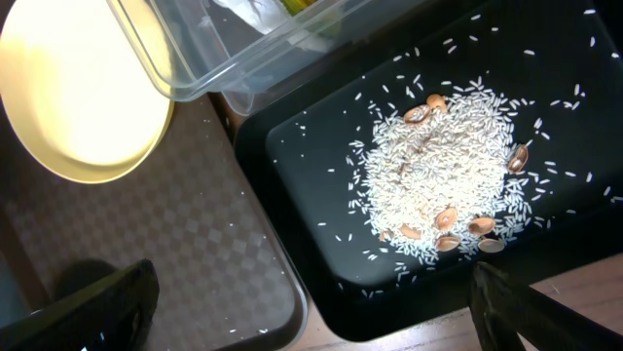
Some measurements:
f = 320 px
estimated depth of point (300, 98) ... 247 millimeters
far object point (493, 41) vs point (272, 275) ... point (272, 275)
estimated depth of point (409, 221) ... 250 millimeters
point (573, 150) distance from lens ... 218 millimeters
